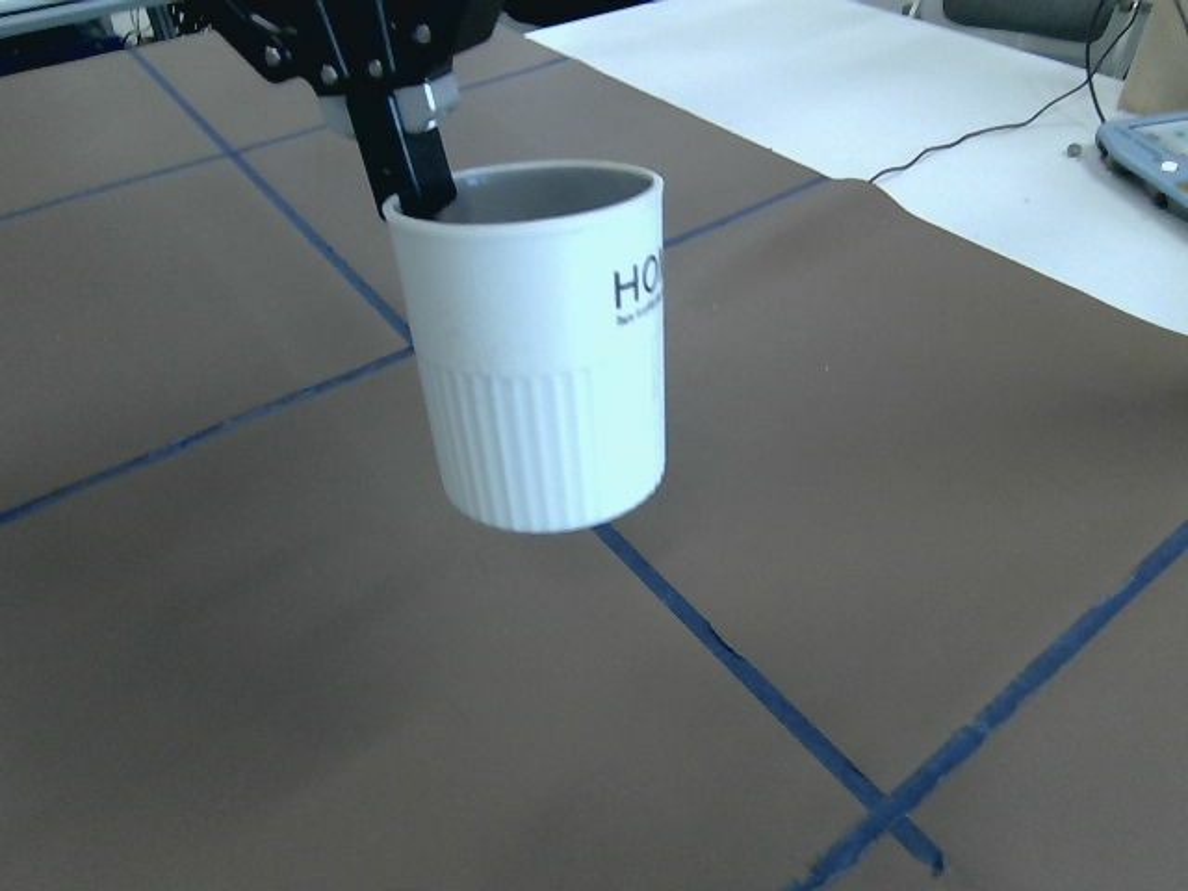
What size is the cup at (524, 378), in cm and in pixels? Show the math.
True size ≈ 13.2 cm
Edges: (523, 164), (526, 531)
Size in the image = √((526 − 523)² + (531 − 164)²) = 367 px
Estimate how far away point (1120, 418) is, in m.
0.510
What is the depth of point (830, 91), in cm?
116.0
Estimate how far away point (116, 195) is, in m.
0.770
